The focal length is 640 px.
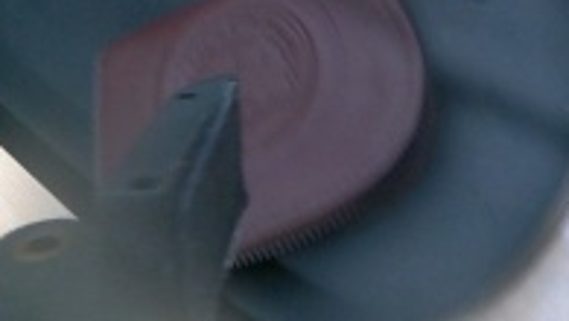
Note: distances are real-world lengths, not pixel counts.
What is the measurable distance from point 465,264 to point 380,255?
2.4 cm

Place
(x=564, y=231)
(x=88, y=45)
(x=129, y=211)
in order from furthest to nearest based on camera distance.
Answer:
(x=88, y=45), (x=564, y=231), (x=129, y=211)

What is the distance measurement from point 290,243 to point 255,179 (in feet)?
0.066

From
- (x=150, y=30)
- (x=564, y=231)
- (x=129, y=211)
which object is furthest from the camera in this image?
(x=150, y=30)

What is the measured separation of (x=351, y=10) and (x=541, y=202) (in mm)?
73

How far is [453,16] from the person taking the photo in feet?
0.615

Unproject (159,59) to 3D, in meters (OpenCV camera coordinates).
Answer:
(-0.038, -0.031, 0.197)

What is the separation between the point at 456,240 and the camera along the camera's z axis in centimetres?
17.3

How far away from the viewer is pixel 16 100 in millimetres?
267

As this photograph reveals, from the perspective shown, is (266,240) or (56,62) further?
(56,62)

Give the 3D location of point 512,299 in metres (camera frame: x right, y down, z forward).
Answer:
(0.060, 0.036, 0.166)

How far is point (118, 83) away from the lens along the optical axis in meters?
0.203

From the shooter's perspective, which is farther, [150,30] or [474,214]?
[150,30]

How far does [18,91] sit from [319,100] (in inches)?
5.96

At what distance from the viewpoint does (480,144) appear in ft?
0.576

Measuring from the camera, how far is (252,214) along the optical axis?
0.566 ft

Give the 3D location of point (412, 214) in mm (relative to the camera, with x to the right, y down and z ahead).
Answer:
(37, 15, 180)

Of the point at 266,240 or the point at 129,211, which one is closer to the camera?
the point at 129,211

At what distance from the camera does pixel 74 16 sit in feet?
0.865

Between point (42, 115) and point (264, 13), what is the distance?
117mm

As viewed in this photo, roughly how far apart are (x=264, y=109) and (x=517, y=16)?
0.080 metres

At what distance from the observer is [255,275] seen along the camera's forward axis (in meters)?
0.198

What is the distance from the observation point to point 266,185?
0.172 m
